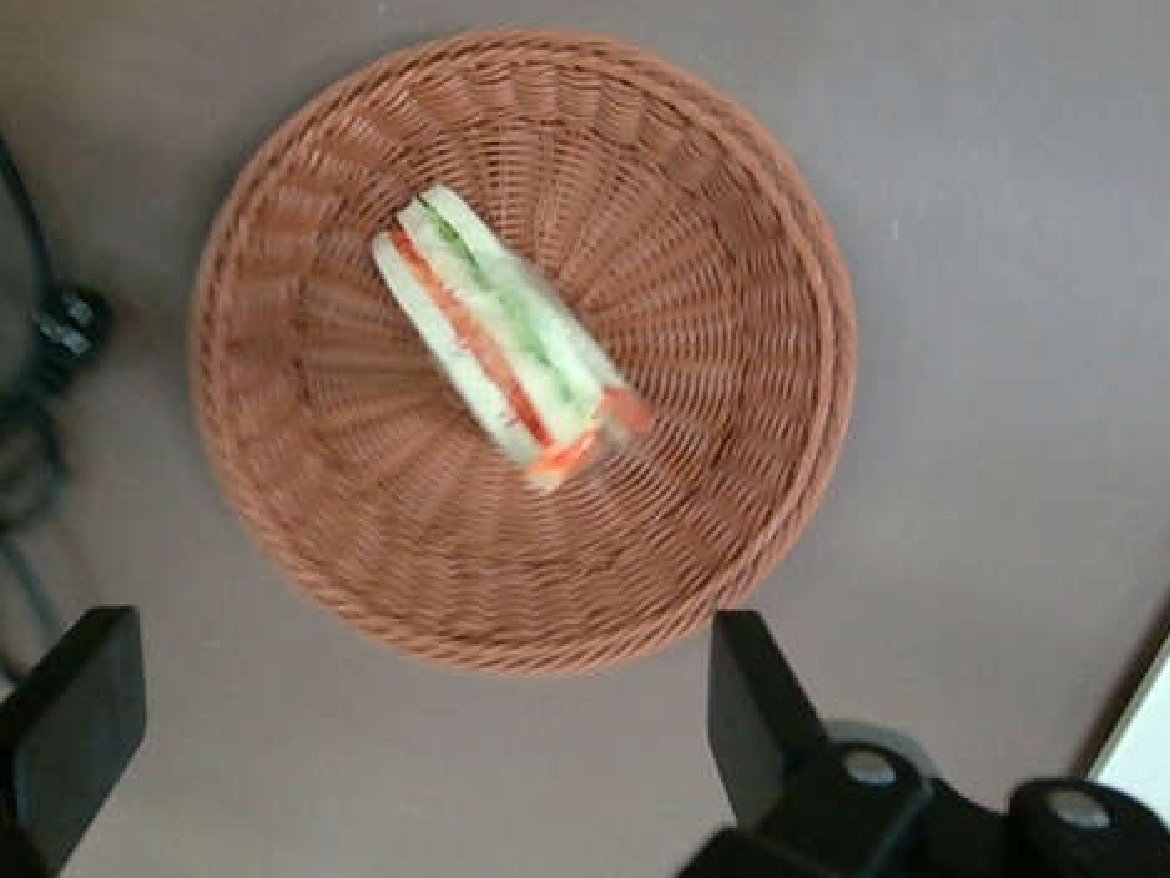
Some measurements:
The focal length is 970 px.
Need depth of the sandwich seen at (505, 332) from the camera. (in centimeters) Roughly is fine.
38 centimeters

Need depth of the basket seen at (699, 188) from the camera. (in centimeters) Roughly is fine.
44 centimeters

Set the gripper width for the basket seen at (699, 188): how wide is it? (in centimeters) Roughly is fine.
29 centimeters

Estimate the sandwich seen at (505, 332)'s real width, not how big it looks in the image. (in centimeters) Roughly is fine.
6 centimeters

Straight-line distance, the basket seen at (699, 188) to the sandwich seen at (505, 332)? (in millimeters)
126 millimeters

